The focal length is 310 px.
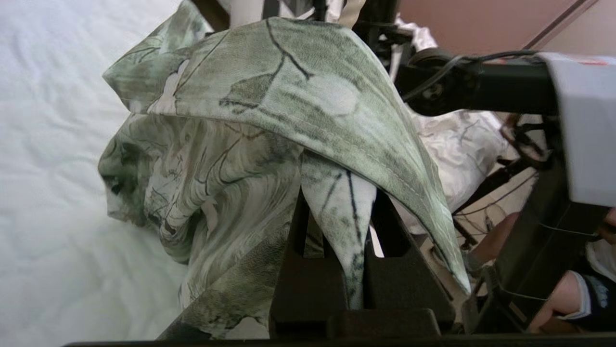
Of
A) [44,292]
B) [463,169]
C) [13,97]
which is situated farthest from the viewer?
[463,169]

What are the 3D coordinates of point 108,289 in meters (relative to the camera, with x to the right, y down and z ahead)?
(-0.257, 0.145, 0.394)

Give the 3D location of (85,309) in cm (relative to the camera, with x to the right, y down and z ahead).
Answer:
(-26.9, 15.9, 36.9)

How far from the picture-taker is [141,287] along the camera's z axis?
0.416 metres

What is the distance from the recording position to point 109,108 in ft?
1.794

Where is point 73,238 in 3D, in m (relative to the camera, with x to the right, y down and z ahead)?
(-0.312, 0.082, 0.406)

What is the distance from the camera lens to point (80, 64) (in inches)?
22.35

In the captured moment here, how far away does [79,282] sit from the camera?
0.382 meters

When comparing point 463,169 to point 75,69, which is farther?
point 463,169

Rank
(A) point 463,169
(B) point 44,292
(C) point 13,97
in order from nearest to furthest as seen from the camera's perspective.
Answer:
1. (B) point 44,292
2. (C) point 13,97
3. (A) point 463,169

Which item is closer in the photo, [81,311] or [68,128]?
[81,311]

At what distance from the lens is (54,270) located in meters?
0.376

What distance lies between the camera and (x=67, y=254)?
1.289 feet

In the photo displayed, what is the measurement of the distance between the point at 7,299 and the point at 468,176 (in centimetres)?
131.7

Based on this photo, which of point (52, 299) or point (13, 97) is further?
point (13, 97)

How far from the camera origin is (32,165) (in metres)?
0.432

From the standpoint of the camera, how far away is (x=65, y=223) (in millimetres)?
411

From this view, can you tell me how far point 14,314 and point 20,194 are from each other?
0.155 metres

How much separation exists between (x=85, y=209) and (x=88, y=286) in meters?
0.109

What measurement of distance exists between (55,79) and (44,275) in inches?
13.67

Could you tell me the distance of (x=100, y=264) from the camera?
1.334 feet

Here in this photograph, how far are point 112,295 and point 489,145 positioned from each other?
4.641ft

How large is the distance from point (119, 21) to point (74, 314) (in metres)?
0.616
